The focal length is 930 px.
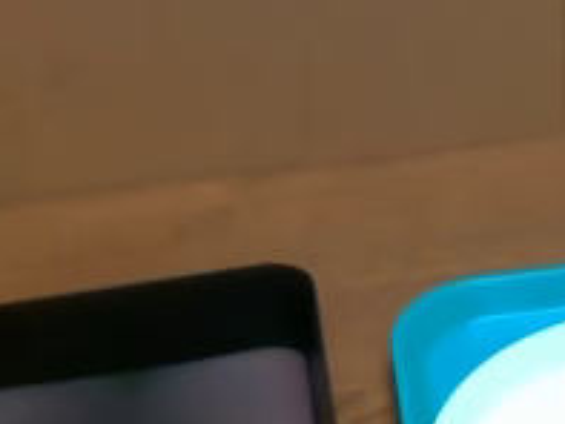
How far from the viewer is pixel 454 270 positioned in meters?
0.470

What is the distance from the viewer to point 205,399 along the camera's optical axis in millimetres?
403

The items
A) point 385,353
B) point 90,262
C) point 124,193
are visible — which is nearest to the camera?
point 385,353

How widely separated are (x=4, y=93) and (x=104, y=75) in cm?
6.3

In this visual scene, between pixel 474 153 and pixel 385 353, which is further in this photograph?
pixel 474 153

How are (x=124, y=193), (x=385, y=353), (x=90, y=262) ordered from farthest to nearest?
(x=124, y=193) > (x=90, y=262) > (x=385, y=353)

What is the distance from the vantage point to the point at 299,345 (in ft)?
1.377

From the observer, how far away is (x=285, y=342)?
423mm

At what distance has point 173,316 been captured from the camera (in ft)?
1.374

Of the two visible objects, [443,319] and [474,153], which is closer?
[443,319]

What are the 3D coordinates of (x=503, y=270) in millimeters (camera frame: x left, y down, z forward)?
(-104, 28, 427)

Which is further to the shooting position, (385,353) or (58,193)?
(58,193)

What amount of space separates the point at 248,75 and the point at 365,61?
0.240 ft

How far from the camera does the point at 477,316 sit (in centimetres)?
42.0

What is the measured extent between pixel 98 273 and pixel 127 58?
0.463 feet

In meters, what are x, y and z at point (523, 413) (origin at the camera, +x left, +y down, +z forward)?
(-0.092, 0.077, 0.346)

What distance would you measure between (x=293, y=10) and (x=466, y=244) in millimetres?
183

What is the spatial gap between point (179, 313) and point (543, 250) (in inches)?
7.50

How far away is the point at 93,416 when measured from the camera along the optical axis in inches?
15.88

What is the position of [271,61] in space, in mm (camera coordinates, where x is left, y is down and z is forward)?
(5, -92, 586)

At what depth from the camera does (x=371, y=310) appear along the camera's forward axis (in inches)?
17.66

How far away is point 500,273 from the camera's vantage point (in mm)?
462

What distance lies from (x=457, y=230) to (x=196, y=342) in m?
0.165
